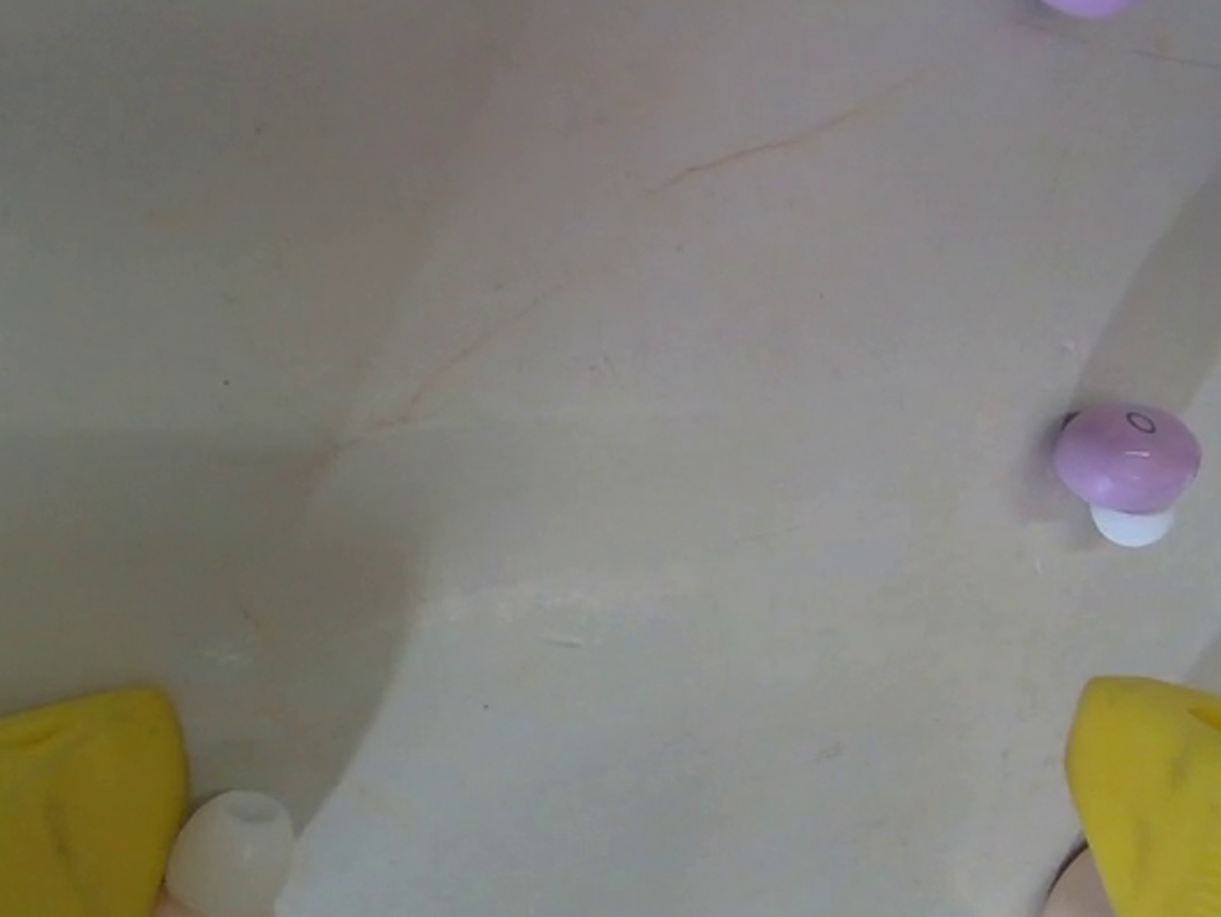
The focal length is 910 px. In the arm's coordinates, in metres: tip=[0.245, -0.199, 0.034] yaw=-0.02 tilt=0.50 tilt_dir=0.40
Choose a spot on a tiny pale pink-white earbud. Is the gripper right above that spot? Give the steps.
Tiny pale pink-white earbud: at (229, 853)
Spot straight below the gripper: (557, 646)
Offset right in the image ≈ -0.038 m
Offset up in the image ≈ -0.010 m
Image right, in the arm's axes = (cos(yaw), sin(yaw)) = (cos(-0.02), sin(-0.02)) = (1.000, -0.020)
Image up, in the arm's axes = (-sin(yaw), cos(yaw)) = (0.020, 1.000)
Move = offset right · image right + offset up · image up = -0.038 · (1.000, -0.020) + (-0.010) · (0.020, 1.000) = (-0.038, -0.009) m
Goal = tip + move = (0.245, -0.199) + (-0.038, -0.009) = (0.207, -0.208) m
Length of the move = √((-0.038)² + (-0.009)²) = 0.039 m
Lined up (within 0.02 m)? 0.039 ≥ 0.02, so no
